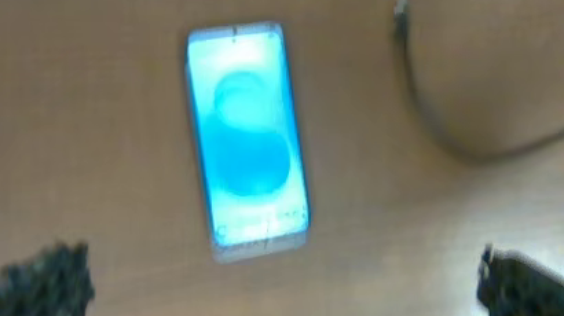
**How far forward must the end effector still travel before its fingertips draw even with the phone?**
23cm

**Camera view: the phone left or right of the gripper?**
left

